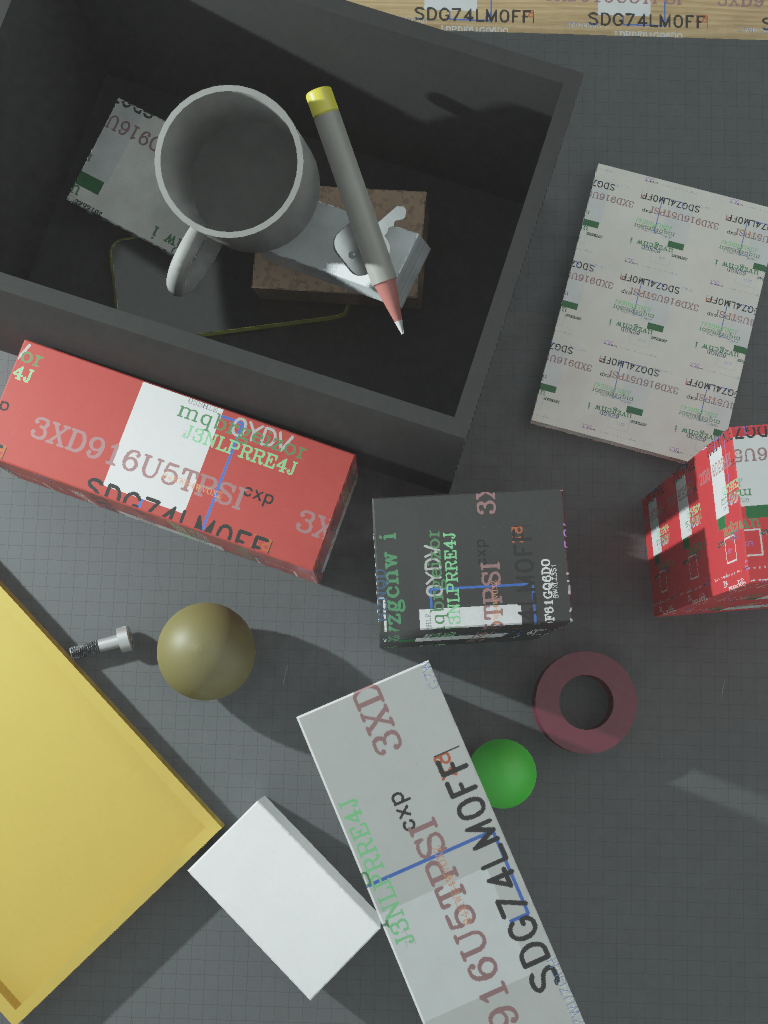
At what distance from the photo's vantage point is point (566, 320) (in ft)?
2.74

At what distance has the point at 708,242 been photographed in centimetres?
84.4

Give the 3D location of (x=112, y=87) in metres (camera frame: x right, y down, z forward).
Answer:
(-0.174, -0.272, 0.865)

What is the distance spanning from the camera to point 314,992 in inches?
29.08

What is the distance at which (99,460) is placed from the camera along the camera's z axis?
75.6cm

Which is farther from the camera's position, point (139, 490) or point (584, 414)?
point (584, 414)

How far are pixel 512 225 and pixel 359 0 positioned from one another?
0.95m

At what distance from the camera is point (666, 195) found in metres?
0.85

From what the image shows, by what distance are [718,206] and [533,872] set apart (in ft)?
1.39

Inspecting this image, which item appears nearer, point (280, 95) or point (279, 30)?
point (279, 30)

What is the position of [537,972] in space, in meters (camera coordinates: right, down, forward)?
(0.058, 0.174, 0.511)

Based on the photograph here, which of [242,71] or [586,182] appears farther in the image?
[586,182]

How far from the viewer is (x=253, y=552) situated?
76.2 cm

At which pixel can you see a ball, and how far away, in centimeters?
(206,651), 75.8 centimeters

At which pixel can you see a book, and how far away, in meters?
[654,316], 0.837 meters

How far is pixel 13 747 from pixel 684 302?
48.9 cm

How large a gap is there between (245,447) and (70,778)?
22.6 cm

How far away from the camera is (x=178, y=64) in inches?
32.14

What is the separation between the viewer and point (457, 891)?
1.692 feet
